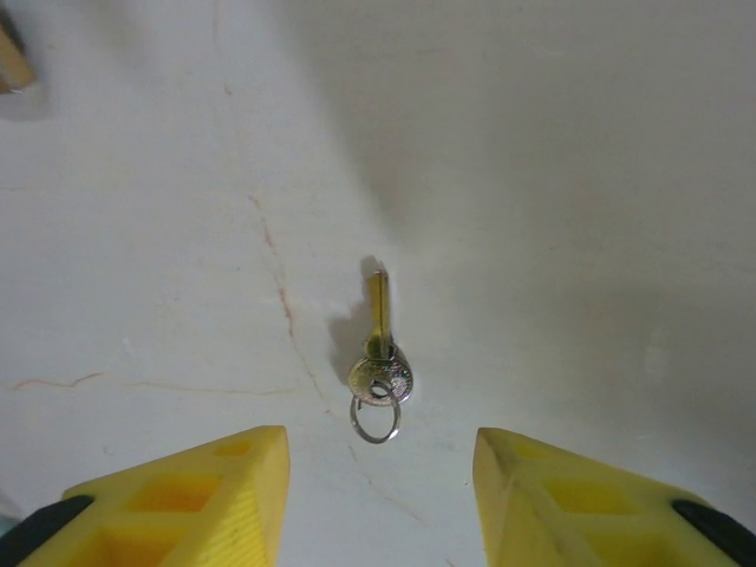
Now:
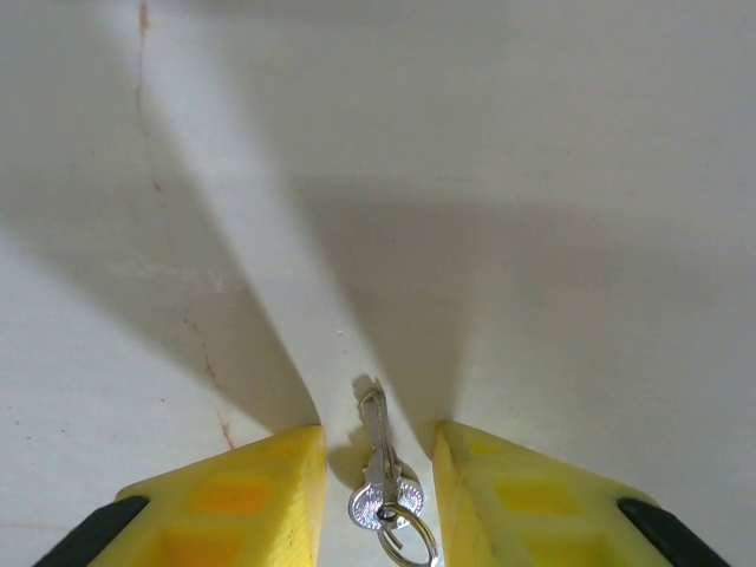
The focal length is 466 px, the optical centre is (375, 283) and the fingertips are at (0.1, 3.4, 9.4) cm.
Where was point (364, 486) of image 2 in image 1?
[363, 358]
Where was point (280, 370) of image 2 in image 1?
[315, 240]
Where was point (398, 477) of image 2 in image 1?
[392, 356]
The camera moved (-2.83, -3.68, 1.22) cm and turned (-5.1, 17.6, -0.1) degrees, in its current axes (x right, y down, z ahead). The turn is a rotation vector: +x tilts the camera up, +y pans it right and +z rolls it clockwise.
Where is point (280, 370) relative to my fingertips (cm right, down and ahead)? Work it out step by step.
Same point in image 1: (315, 240)
Lens distortion: small
With the camera's turn undone = (315, 240) rotated by (5.1, -17.6, 0.1) degrees = (156, 191)
Parallax in y = 191 - 370 = -179 px
Pixels from centre = 191 - 283 = -92 px
Depth = (focal length × move down - pixels from centre × move ahead) / parallax = (466 × (-3.68) - (-92) × 1.22) / (-179) = (-1714.88 - (-112.24)) / (-179) = -1602.64 / (-179) = 9.0 cm
Right of the camera = (x - centre x) × depth / focal length = (280 - 375) × 9.0 / 466 = -1.8 cm
Down from the camera = (y - centre y) × depth / focal length = (370 - 283) × 9.0 / 466 = 1.7 cm
Offset = (right, down, depth) - fingertips = (-1.8, 1.7, 9.0) - (0.1, 3.4, 9.4) = (-1.9, -1.7, -0.4) cm
Between the fingers? maybe
